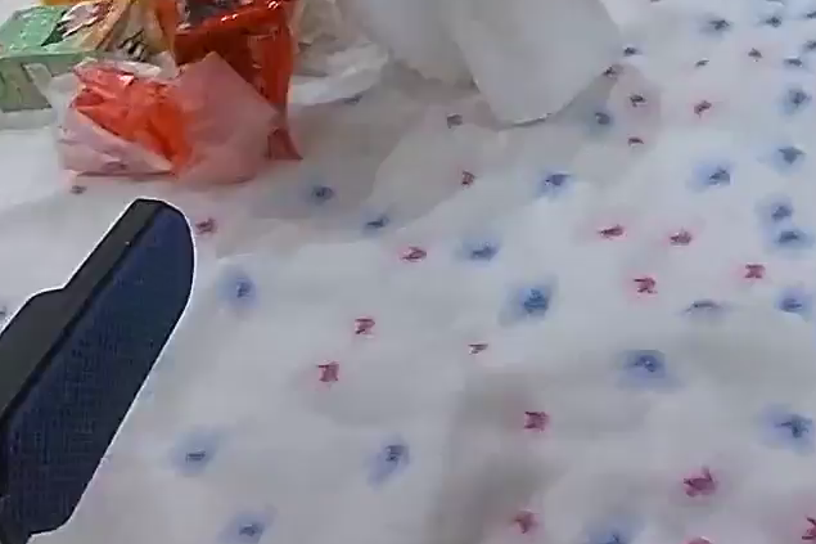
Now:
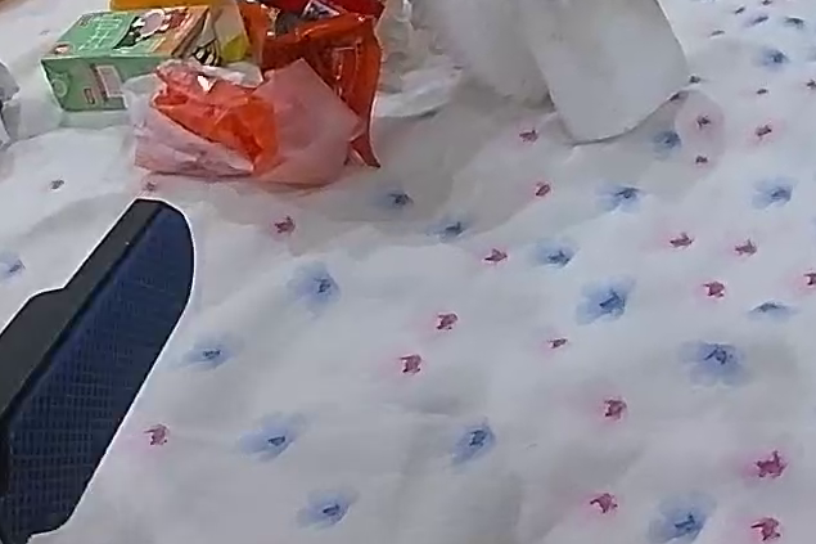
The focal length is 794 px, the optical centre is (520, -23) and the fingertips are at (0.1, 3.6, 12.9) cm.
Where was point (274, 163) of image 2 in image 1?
[193, 161]
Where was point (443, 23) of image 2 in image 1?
[363, 4]
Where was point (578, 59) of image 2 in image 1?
[498, 39]
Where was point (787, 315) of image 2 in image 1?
[725, 313]
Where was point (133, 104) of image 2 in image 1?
[58, 104]
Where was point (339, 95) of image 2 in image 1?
[256, 87]
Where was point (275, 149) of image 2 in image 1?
[191, 147]
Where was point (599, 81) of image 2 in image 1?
[521, 62]
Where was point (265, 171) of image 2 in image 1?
[185, 169]
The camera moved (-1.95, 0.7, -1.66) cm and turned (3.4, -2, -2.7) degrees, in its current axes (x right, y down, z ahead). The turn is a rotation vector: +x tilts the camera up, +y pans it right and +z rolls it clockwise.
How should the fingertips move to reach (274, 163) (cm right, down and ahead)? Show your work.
Match in image 1: (193, 161)
Lens distortion: too large to triangulate
Depth ≈ 26.5 cm
Right of the camera ≈ -8.7 cm
Down from the camera ≈ 6.6 cm
From the fingertips = (right, down, depth) - fingertips = (-8.7, 6.6, 26.5) - (0.1, 3.6, 12.9) = (-8.8, 3.0, 13.6) cm
If I closed now, would that point be between the fingertips? no
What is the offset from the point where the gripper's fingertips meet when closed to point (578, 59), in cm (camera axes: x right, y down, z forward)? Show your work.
Match in image 1: (498, 39)
Lens distortion: small
With the camera's turn undone = (498, 39) rotated by (-3.4, 2, 2.7) degrees = (522, 86)
Disparity in x = 522 - 578 = -56 px
Pixels from centre = 522 - 520 = 2 px
Depth = (focal length × move right - pixels from centre × move ahead) / disparity = (794 × (-1.95) - 2 × (-1.66)) / (-56) = (-1548.3 - (-3.32)) / (-56) = -1544.98 / (-56) = 27.6 cm
Right of the camera = (x - centre x) × depth / focal length = (578 - 520) × 27.6 / 794 = 2.0 cm
Down from the camera = (y - centre y) × depth / focal length = (59 - (-23)) × 27.6 / 794 = 2.9 cm
From the fingertips = (right, down, depth) - fingertips = (2.0, 2.9, 27.6) - (0.1, 3.6, 12.9) = (1.9, -0.7, 14.7) cm
If I closed now, would that point be between the fingertips? no
